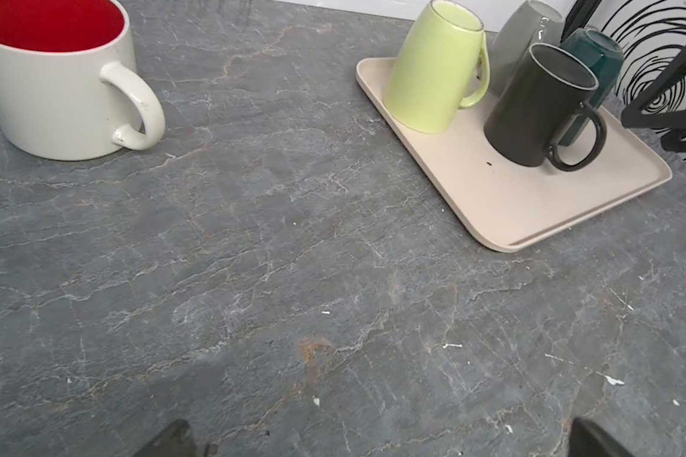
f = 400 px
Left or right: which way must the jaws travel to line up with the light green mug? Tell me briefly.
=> Right!
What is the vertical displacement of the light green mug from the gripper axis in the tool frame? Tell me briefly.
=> A correction of 1.8 inches up.
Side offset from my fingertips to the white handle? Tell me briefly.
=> Looks like 6.5 inches to the left.
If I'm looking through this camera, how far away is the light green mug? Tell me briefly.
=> Somewhere near 14.7 inches.
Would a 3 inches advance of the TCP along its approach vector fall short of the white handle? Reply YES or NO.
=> YES
